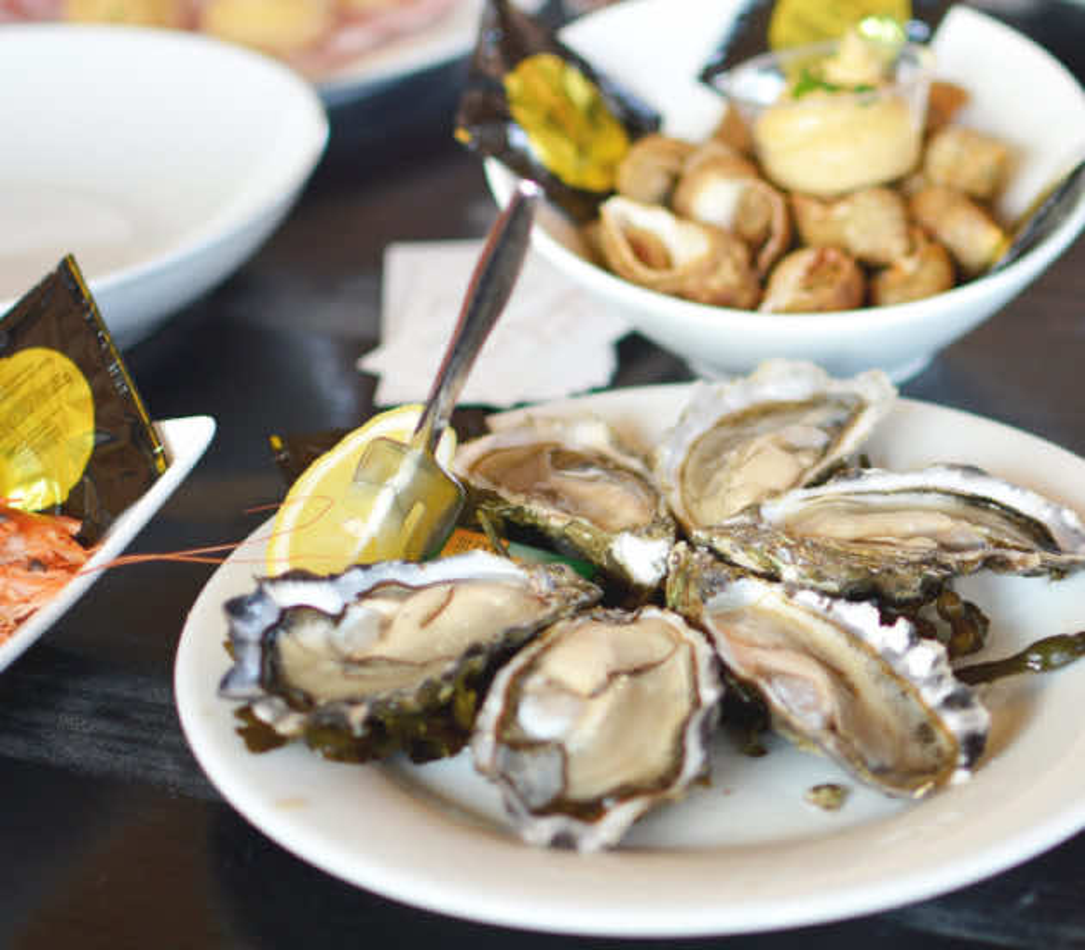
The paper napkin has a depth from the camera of 24 inches.
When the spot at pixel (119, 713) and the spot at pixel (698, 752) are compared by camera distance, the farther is the spot at pixel (119, 713).
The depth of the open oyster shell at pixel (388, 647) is 17 inches.
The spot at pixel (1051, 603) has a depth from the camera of 17 inches.
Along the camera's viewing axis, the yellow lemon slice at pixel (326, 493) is 18 inches out.
